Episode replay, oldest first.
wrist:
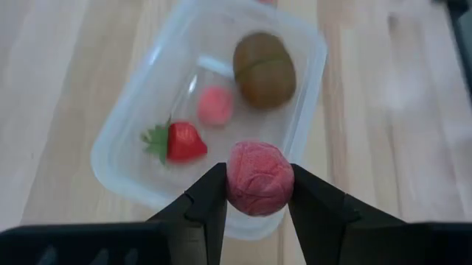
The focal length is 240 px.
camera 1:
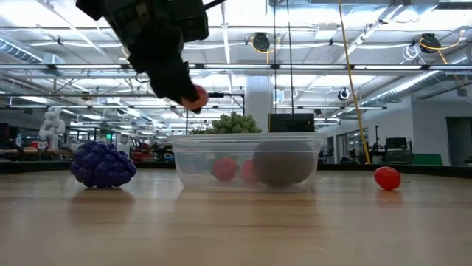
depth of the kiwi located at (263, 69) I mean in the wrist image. 0.186 m.
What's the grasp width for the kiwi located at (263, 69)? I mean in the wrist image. 0.049 m.
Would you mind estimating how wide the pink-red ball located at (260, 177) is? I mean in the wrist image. 0.024 m.
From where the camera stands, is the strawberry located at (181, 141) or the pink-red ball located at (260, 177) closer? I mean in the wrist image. The pink-red ball.
